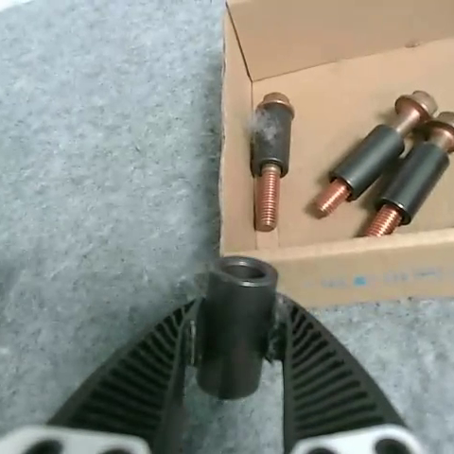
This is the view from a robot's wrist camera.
- breadth of the black sleeve located at (236, 326): 2 centimetres
- the black sleeve located at (236, 326) size along longest axis: 4 centimetres
- farther from viewpoint the black sleeve located at (236, 326) vs the cardboard box located at (389, 266): The cardboard box
